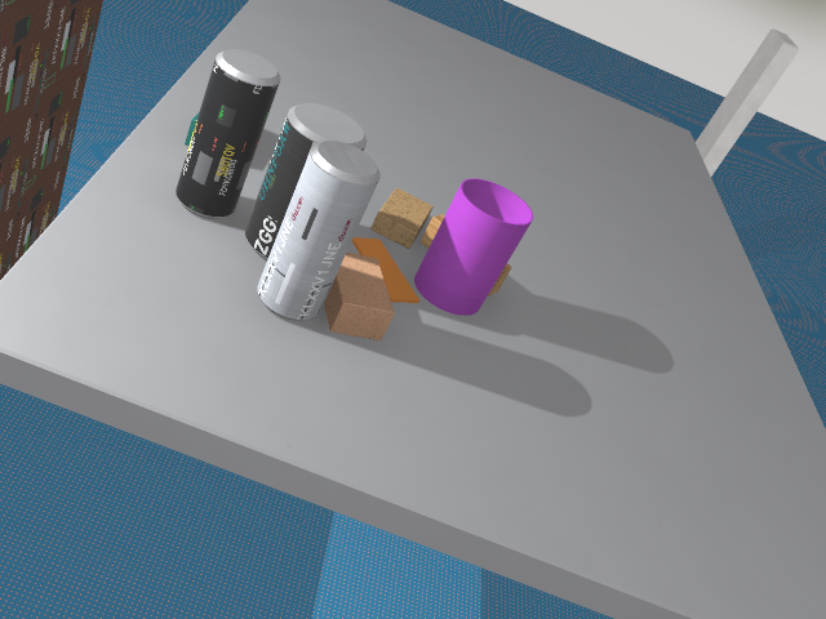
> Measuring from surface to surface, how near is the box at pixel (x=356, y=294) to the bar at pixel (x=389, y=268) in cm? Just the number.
1.5
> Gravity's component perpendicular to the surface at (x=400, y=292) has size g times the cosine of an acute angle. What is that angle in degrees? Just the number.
0
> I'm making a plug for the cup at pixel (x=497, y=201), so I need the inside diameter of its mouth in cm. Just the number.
6.4
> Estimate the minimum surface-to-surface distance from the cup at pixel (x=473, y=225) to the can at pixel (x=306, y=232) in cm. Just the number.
11.1
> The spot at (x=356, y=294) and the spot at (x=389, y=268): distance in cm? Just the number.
10.8
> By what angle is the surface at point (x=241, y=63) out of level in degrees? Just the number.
1
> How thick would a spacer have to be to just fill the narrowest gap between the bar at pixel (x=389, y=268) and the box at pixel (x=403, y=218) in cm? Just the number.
1.3
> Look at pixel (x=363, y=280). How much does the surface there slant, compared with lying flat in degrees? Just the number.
0
